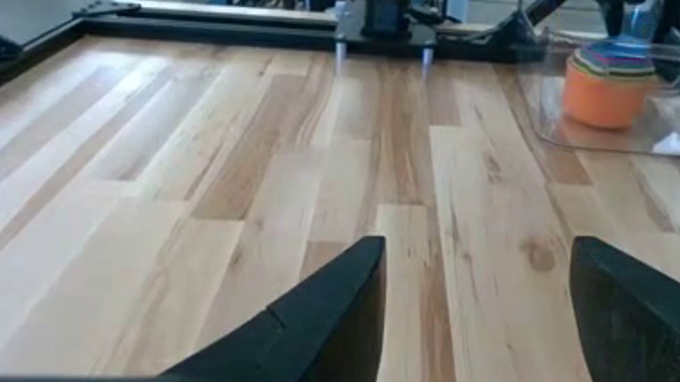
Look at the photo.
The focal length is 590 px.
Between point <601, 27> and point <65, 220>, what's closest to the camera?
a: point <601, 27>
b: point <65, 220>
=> b
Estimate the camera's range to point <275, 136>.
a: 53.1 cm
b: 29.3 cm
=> a
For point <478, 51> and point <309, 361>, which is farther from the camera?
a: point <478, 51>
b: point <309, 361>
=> a
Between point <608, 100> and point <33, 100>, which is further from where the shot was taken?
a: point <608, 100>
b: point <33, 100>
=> b
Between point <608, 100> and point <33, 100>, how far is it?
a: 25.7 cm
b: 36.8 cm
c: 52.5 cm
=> c
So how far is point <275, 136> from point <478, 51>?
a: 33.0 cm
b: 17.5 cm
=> a
